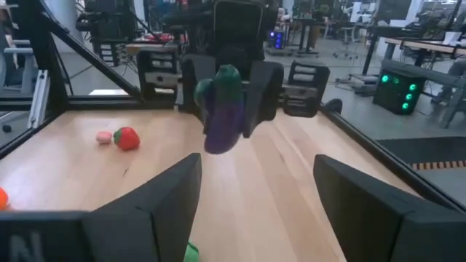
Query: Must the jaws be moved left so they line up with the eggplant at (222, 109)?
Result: yes
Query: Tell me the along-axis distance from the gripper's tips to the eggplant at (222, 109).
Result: 4.8 cm
